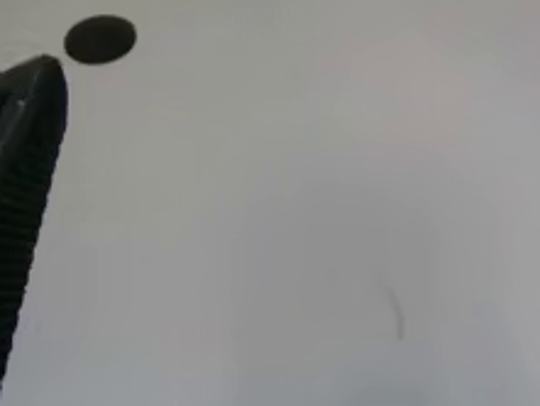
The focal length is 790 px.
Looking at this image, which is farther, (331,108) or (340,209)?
(331,108)

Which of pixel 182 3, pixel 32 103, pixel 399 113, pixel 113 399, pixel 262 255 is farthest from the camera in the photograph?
pixel 182 3

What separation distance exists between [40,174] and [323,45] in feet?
1.779

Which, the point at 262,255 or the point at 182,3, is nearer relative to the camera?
the point at 262,255

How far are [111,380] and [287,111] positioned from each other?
0.759ft

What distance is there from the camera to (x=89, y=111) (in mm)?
592

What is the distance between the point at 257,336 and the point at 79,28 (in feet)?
1.029

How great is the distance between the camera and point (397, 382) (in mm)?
466

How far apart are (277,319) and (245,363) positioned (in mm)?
33

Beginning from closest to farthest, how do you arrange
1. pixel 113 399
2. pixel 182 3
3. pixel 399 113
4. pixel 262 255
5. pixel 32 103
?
pixel 32 103
pixel 113 399
pixel 262 255
pixel 399 113
pixel 182 3

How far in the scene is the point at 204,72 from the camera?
0.613 m

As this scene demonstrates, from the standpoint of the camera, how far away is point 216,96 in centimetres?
59.9

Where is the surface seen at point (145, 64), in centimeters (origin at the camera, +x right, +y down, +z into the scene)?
(-9.8, -11.0, 61.9)

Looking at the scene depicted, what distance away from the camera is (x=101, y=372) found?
0.473 metres

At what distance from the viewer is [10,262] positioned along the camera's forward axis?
0.322ft

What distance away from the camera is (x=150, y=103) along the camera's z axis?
23.40 inches

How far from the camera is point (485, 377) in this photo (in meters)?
0.467

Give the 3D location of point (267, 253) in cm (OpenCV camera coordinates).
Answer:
(-0.1, 3.1, 51.7)

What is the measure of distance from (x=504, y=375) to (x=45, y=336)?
0.891ft

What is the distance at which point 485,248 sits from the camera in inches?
20.34

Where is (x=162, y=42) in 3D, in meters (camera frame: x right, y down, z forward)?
(-0.087, -0.131, 0.635)

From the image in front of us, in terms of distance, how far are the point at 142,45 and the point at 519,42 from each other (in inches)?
12.08

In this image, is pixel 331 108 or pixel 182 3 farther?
pixel 182 3
